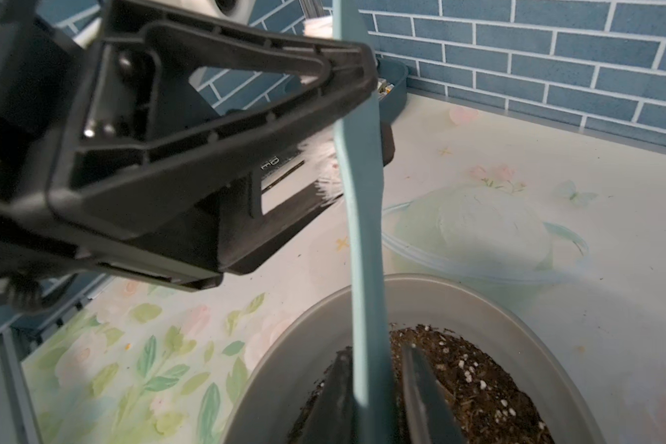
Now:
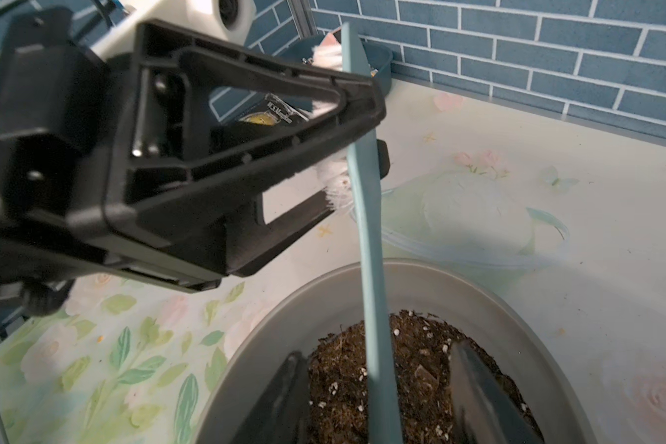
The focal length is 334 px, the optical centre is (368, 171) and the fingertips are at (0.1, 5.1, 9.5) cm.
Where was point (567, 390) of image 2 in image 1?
[583, 409]
